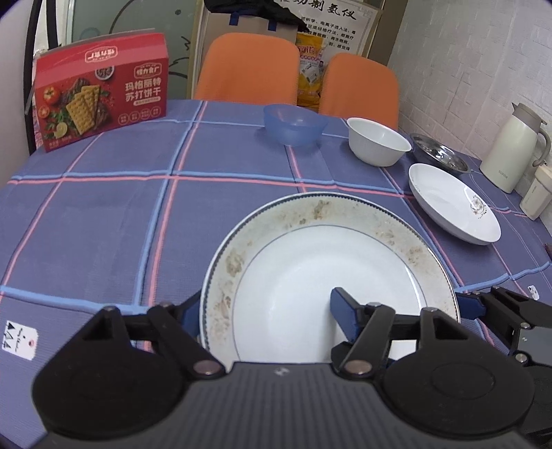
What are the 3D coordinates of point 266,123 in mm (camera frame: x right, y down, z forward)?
(-26, -154, 355)

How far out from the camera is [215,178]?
27.8cm

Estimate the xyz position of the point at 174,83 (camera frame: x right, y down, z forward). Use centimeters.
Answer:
(-62.6, -82.4, 119.1)

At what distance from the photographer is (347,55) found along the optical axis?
83.1 cm

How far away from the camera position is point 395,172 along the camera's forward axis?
1.293 feet

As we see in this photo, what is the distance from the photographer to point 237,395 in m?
0.049

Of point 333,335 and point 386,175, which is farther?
point 386,175

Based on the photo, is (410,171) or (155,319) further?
(410,171)

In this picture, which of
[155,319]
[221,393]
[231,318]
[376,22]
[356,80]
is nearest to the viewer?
[221,393]

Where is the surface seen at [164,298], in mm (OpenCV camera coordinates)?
(-86, 50, 166)

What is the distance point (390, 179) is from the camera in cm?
36.8

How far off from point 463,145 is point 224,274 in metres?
1.019

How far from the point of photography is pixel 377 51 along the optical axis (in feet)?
3.780

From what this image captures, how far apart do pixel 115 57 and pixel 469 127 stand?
1070 mm

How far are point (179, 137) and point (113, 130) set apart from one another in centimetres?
12.8

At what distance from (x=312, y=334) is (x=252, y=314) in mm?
38

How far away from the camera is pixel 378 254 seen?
0.180m

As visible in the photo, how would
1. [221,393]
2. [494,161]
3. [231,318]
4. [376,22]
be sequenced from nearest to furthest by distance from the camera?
[221,393] → [231,318] → [494,161] → [376,22]

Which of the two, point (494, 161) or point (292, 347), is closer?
point (292, 347)

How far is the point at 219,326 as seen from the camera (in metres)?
0.119

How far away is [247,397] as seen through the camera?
4.9 centimetres

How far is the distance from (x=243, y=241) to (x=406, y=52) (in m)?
1.452

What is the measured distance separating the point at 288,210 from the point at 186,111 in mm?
369
